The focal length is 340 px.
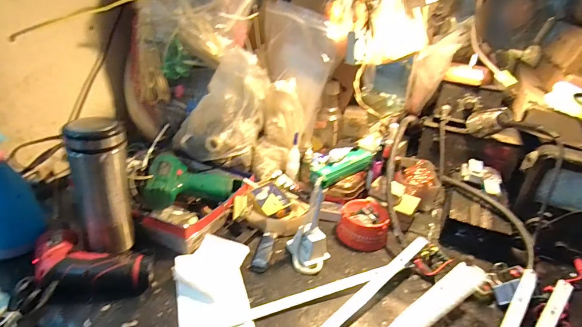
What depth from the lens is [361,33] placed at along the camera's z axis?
23.69 inches

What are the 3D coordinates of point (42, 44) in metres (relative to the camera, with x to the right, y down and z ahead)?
(-0.418, -0.201, 0.567)

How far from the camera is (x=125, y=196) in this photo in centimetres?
48.8

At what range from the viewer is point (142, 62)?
67.4 centimetres

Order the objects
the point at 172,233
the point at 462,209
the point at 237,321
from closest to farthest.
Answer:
the point at 237,321 < the point at 172,233 < the point at 462,209

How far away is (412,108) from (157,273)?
587 millimetres

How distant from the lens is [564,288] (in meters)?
0.45

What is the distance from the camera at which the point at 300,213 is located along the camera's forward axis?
58.6 cm

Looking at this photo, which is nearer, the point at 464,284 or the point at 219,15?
the point at 464,284

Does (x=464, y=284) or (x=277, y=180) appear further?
(x=277, y=180)

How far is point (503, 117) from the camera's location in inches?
23.85

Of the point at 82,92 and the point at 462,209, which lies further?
the point at 82,92

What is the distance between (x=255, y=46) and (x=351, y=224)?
443mm

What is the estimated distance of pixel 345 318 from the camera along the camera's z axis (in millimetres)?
425

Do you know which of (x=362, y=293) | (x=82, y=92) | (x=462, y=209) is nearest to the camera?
(x=362, y=293)

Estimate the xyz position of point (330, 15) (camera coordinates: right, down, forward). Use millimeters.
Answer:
(77, -285, 650)

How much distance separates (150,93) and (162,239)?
13.30 inches

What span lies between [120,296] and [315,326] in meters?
0.25

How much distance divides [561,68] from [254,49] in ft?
1.97

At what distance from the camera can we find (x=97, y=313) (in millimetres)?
417

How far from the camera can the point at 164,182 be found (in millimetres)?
534

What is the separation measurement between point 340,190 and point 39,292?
466 mm

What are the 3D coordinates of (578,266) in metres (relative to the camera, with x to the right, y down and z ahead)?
(0.462, 0.165, 0.542)
